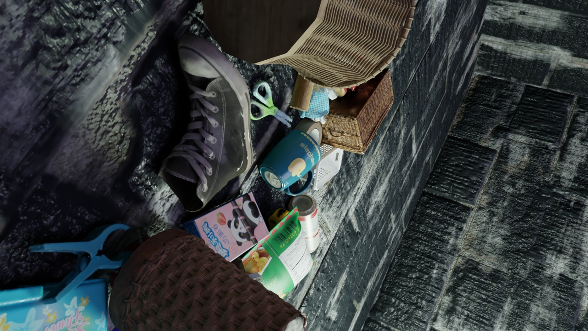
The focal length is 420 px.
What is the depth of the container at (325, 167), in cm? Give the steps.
Edges: (330, 145), (315, 190)
True span ≈ 11.3 cm
Apparent span = √((330 − 315)² + (190 − 145)²) = 47 px
Distance from the camera = focal length × true span / apparent span = 420 × 11.3 / 47 = 101.0 cm
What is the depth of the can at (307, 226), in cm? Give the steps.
Edges: (292, 196), (317, 247)
True span ≈ 13.7 cm
Apparent span = √((317 − 292)² + (247 − 196)²) = 57 px
Distance from the camera = focal length × true span / apparent span = 420 × 13.7 / 57 = 100.9 cm
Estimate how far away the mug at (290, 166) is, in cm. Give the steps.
Edges: (311, 136), (273, 188)
True span ≈ 12.4 cm
Apparent span = √((311 − 273)² + (188 − 136)²) = 64 px
Distance from the camera = focal length × true span / apparent span = 420 × 12.4 / 64 = 81.4 cm
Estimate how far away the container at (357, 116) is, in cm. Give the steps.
Edges: (389, 68), (343, 149)
True span ≈ 21.7 cm
Apparent span = √((389 − 343)² + (149 − 68)²) = 93 px
Distance from the camera = focal length × true span / apparent span = 420 × 21.7 / 93 = 98.0 cm
